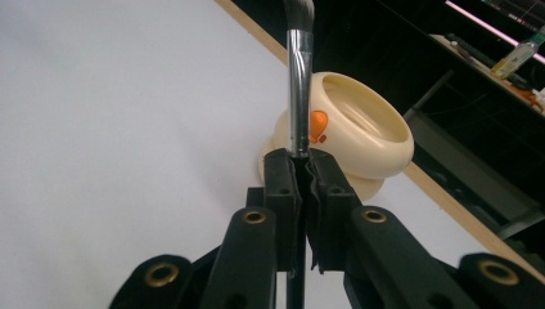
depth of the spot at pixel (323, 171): 0.1 meters
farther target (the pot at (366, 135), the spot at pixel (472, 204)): The spot at pixel (472, 204)
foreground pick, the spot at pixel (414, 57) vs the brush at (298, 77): The brush at (298, 77)
